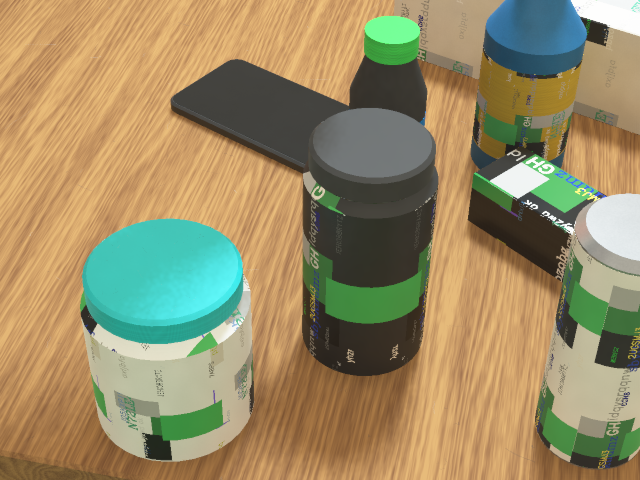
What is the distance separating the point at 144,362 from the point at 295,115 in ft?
0.993

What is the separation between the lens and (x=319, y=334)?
1.905ft

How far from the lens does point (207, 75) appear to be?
0.798m

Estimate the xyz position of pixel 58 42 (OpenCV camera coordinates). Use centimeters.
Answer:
(-19.5, -14.7, 84.5)

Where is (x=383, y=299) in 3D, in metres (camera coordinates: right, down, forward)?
(0.031, 0.029, 0.552)

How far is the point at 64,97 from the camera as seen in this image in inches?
31.08

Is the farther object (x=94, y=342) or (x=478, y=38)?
(x=478, y=38)

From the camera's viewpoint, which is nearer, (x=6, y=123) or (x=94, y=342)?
(x=94, y=342)

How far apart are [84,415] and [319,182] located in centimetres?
17.2

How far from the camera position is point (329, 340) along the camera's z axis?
1.895 feet

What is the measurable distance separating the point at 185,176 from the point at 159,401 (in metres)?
0.237

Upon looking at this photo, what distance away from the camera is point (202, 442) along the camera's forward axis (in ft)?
1.770

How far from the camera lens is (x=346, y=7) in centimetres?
89.1

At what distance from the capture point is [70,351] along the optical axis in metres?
0.605

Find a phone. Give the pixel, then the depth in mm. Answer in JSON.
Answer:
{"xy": [257, 110], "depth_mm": 766}

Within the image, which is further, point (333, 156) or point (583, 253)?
point (333, 156)

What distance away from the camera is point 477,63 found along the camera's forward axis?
31.70 inches

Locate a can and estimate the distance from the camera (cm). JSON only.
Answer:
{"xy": [596, 342], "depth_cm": 49.4}

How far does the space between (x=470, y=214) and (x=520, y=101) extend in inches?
2.92
